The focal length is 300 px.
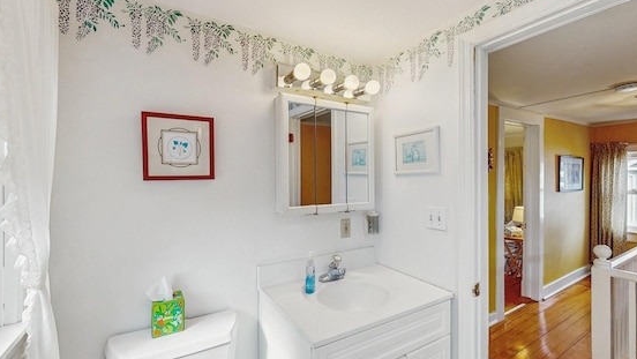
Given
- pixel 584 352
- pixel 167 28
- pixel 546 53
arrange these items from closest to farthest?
pixel 167 28 < pixel 546 53 < pixel 584 352

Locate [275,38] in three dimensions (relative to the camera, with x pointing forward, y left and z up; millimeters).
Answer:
(1617, 237, 765)

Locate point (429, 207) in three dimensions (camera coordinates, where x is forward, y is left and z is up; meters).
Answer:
(1.61, -0.59, -0.15)

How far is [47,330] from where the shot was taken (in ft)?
3.14

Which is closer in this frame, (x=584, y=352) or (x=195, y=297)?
(x=195, y=297)

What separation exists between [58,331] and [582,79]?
11.8 ft

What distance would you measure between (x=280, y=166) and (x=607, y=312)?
7.95 ft

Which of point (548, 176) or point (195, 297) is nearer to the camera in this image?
point (195, 297)

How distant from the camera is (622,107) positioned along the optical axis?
3415mm

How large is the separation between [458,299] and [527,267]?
2.63 m

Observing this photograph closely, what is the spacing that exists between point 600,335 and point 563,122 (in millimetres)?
2785

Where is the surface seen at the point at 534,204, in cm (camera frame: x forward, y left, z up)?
(338, -238, -28)

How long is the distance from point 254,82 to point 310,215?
2.61ft

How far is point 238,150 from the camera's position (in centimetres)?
152

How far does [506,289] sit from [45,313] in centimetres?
447

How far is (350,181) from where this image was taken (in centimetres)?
183

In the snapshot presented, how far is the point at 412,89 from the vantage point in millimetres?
1701

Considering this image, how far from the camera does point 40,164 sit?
911 millimetres

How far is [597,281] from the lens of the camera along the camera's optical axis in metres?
2.15

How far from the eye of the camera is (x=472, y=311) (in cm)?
143

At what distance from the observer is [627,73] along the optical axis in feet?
7.47

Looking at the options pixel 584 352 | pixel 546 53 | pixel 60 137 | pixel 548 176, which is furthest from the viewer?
pixel 548 176

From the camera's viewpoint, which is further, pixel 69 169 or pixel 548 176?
pixel 548 176
